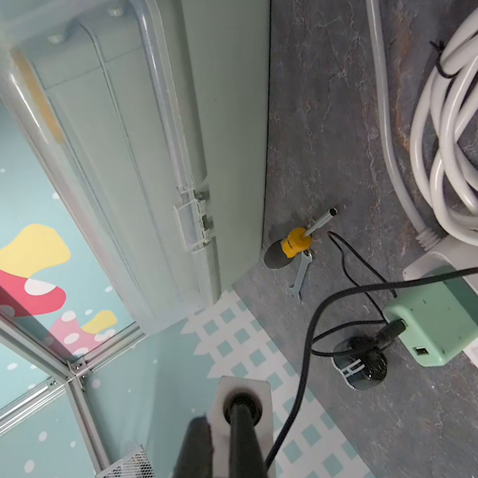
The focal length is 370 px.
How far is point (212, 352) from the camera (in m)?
0.876
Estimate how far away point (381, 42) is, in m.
0.228
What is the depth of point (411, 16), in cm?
21.1
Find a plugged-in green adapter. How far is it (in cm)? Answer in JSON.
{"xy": [444, 313], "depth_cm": 21.8}
